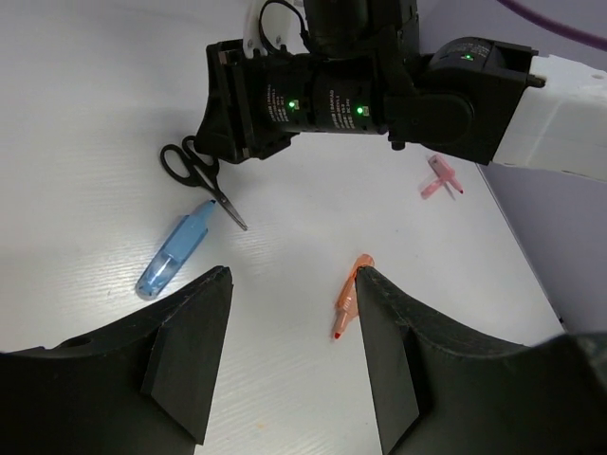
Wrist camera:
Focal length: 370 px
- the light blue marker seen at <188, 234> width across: 24 mm.
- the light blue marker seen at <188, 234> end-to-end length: 115 mm.
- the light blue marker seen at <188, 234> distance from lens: 341 mm.
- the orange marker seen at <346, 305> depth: 407 mm.
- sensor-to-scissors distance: 385 mm.
